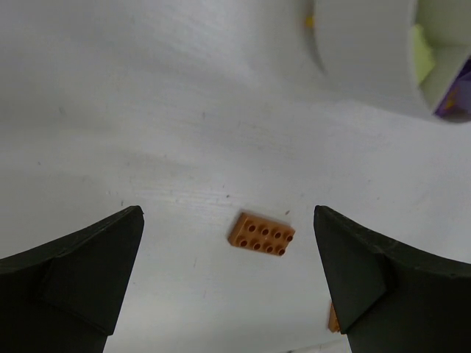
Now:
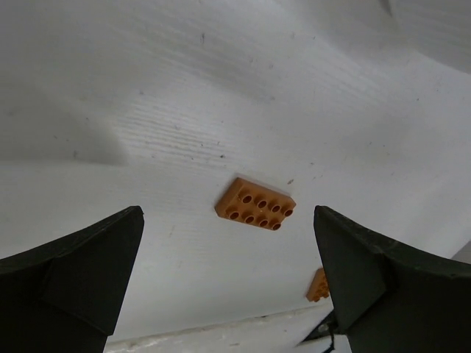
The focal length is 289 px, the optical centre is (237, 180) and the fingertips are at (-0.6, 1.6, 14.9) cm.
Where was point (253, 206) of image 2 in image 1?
[258, 234]
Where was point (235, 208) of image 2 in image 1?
[244, 237]
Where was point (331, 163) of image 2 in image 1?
[319, 194]
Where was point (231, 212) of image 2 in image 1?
[240, 240]
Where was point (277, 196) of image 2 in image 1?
[278, 225]
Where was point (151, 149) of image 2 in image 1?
[173, 195]
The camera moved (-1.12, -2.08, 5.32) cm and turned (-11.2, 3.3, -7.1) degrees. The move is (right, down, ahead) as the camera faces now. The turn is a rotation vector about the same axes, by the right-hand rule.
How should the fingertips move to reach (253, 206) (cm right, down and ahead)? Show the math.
Same point in image 1: (258, 234)
Lens distortion: small
With the camera's turn undone = (258, 234) rotated by (11.2, -3.3, 7.1) degrees = (238, 178)
Parallax in y = 178 - 206 = -28 px
Pixels from centre = 178 - 180 = -2 px
Depth = (focal length × move down - pixels from centre × move ahead) / parallax = (289 × (-2.08) - (-2) × 5.32) / (-28) = (-601.12 - (-10.64)) / (-28) = -590.48 / (-28) = 21.1 cm
Right of the camera = (x - centre x) × depth / focal length = (253 - 237) × 21.1 / 289 = 1.2 cm
Down from the camera = (y - centre y) × depth / focal length = (206 - 180) × 21.1 / 289 = 1.9 cm
Offset = (right, down, depth) - fingertips = (1.2, 1.9, 21.1) - (-0.6, 1.6, 14.9) = (1.8, 0.3, 6.2) cm
Between the fingers? no
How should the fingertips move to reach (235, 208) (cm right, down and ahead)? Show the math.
Same point in image 1: (244, 237)
Lens distortion: small
With the camera's turn undone = (244, 237) rotated by (11.2, -3.3, 7.1) degrees = (224, 179)
Parallax in y = 179 - 208 = -29 px
Pixels from centre = 179 - 180 = -1 px
Depth = (focal length × move down - pixels from centre × move ahead) / parallax = (289 × (-2.08) - (-1) × 5.32) / (-29) = (-601.12 - (-5.32)) / (-29) = -595.8 / (-29) = 20.5 cm
Right of the camera = (x - centre x) × depth / focal length = (235 - 237) × 20.5 / 289 = -0.1 cm
Down from the camera = (y - centre y) × depth / focal length = (208 - 180) × 20.5 / 289 = 2.0 cm
Offset = (right, down, depth) - fingertips = (-0.1, 2.0, 20.5) - (-0.6, 1.6, 14.9) = (0.5, 0.4, 5.6) cm
Between the fingers? no
